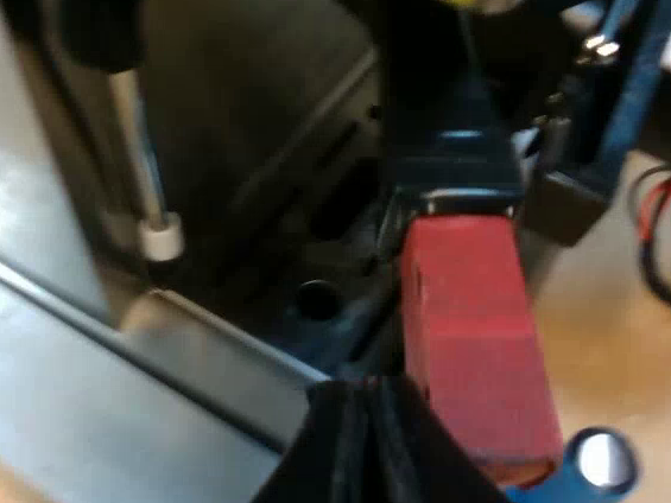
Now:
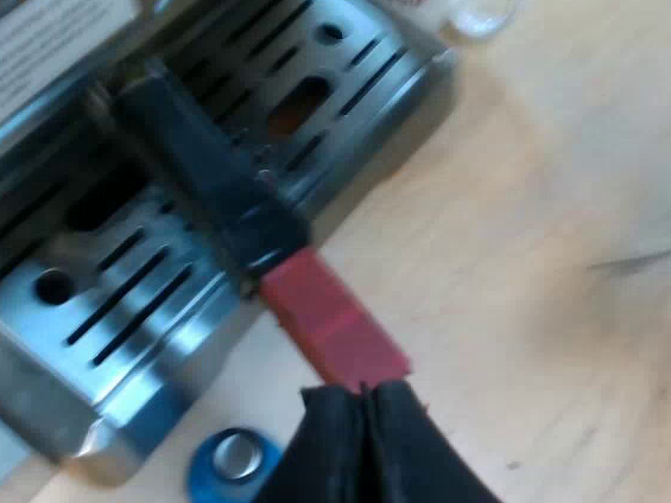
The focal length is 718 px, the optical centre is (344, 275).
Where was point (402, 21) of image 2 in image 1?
hidden
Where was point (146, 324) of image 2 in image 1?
hidden
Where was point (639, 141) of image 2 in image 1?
out of view
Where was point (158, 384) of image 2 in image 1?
hidden
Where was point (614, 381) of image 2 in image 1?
out of view
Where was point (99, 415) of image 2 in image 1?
hidden
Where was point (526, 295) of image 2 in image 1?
out of view
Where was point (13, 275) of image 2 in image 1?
[267, 294]
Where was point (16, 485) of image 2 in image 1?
out of view
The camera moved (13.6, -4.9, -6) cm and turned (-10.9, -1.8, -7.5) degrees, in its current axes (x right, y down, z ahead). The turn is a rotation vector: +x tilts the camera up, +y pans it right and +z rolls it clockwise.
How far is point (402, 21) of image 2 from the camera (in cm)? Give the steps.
Match in image 1: hidden, so can't triangulate
Estimated depth ~ 44.0 cm
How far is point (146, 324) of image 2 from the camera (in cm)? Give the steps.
Match in image 1: hidden, so can't triangulate
Estimated depth ~ 33.6 cm
